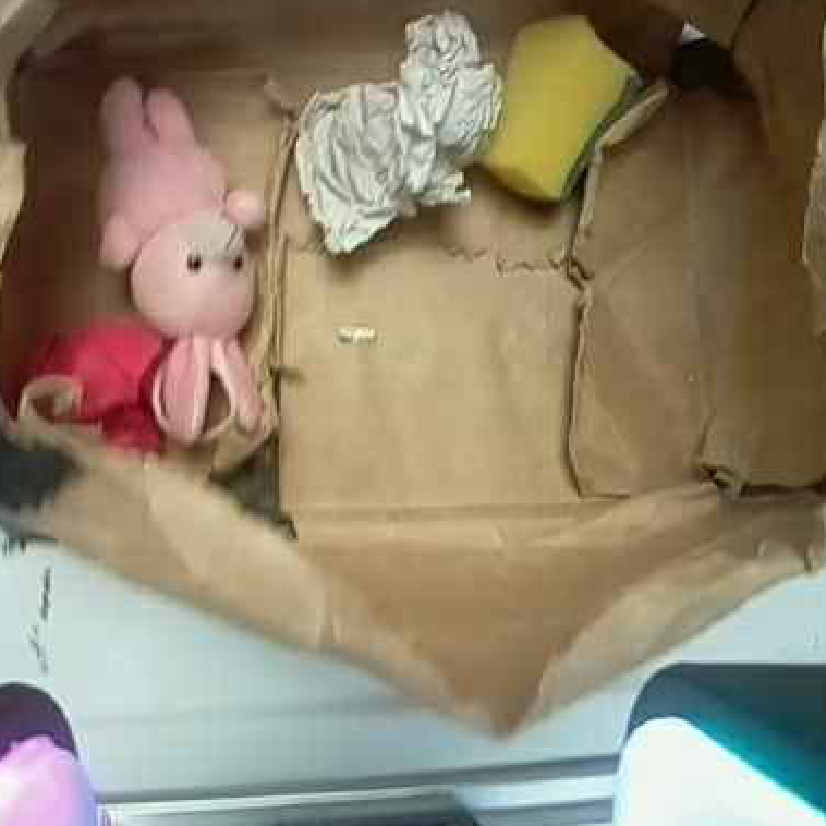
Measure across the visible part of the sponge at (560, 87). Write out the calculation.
True span ≈ 5.3 cm
Edge pixels: (498, 179), (597, 35)
Span in the image = sqrt((597 - 498)^2 + (179 - 35)^2) = 175 px
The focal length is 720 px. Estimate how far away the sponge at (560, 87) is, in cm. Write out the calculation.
Depth = focal length * true span / span in the image = 720 * 5.3 / 175 = 21.8 cm
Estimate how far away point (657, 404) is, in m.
0.260
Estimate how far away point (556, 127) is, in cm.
22.8
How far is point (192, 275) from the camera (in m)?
0.209
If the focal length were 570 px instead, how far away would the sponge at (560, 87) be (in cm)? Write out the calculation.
Depth = focal length * true span / span in the image = 570 * 5.3 / 175 = 17.3 cm
